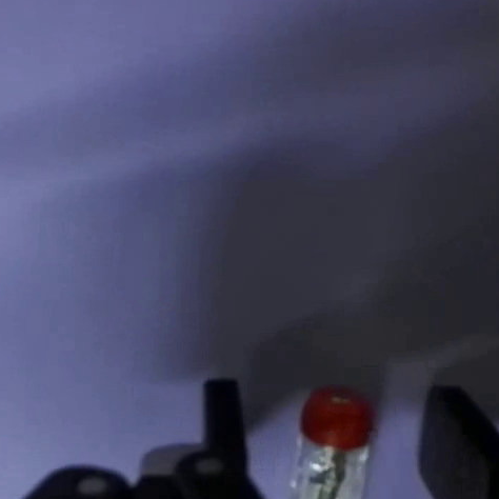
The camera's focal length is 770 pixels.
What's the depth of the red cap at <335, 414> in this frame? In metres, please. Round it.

0.17 metres

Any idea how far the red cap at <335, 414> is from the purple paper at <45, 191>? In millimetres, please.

80 millimetres

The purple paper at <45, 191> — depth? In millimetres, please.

167 millimetres

